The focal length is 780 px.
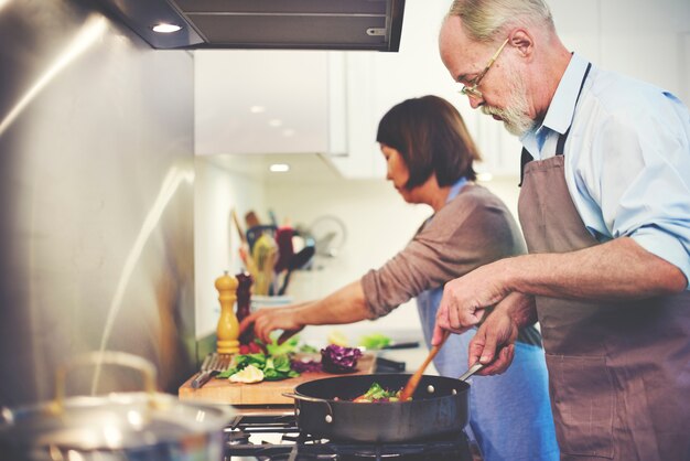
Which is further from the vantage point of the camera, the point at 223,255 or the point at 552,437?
the point at 223,255

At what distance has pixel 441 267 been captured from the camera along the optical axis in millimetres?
1864

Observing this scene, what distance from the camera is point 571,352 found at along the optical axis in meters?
1.27

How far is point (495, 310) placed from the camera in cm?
143

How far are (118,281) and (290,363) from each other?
602 millimetres

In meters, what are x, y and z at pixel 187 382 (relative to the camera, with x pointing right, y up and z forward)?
(-0.35, -0.33, 1.71)

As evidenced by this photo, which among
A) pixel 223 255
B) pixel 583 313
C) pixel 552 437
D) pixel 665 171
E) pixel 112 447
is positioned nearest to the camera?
pixel 112 447

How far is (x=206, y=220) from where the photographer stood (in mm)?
2500

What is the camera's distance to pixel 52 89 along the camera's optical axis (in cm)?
109

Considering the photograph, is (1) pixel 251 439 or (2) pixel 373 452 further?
(1) pixel 251 439

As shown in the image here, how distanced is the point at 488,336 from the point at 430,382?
14 centimetres

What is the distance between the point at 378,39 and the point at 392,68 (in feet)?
5.12

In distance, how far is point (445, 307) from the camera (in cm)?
123

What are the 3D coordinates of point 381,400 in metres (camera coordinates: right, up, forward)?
(0.05, -0.25, 1.15)

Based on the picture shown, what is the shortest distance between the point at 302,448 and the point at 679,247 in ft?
1.88

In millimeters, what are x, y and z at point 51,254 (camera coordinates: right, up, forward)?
(-403, -33, 1070)

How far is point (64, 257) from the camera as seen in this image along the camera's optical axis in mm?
1114

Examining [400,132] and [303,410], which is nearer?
[303,410]

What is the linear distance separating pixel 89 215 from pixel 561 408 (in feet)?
2.69

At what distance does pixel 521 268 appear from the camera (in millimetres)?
1126

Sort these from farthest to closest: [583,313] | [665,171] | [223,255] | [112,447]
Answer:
[223,255] > [583,313] > [665,171] > [112,447]

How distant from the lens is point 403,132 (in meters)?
2.02

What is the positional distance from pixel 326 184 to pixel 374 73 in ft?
2.71
